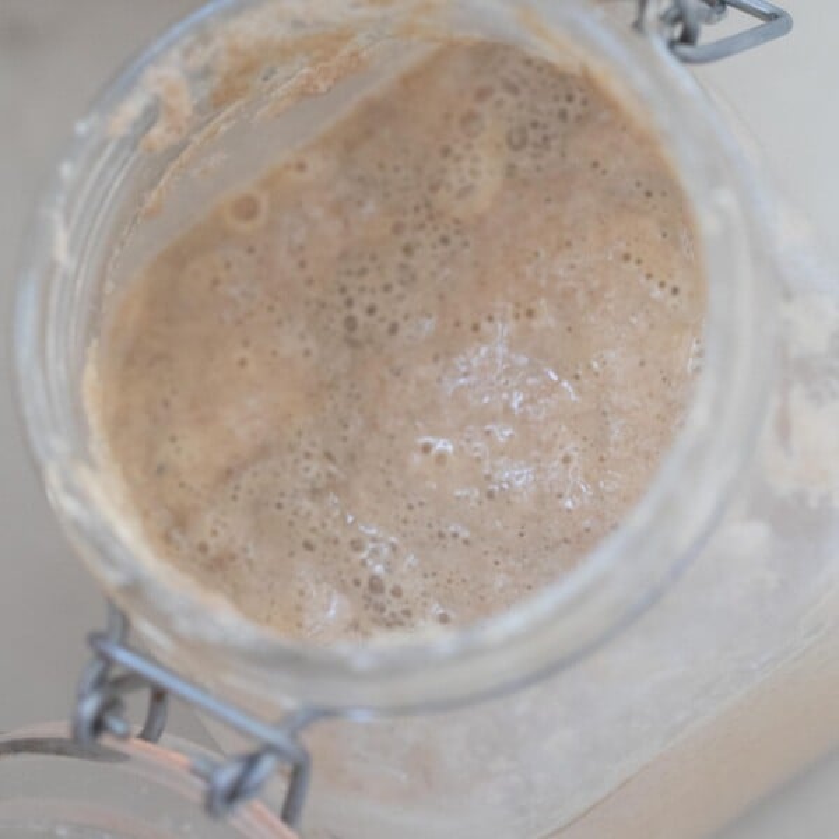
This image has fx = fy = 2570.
(1) Depth of point (813, 574) from the viewer in inches?
Solution: 14.8
(2) What depth does the camera see the metal wire clasp at (162, 684) at in inches?
Solution: 13.2
(3) What is the true 3D distance from the metal wire clasp at (162, 684) to point (525, 83) in inches?
Solution: 4.2
(4) What's the camera depth reading for point (525, 83) in inches?
Solution: 14.9
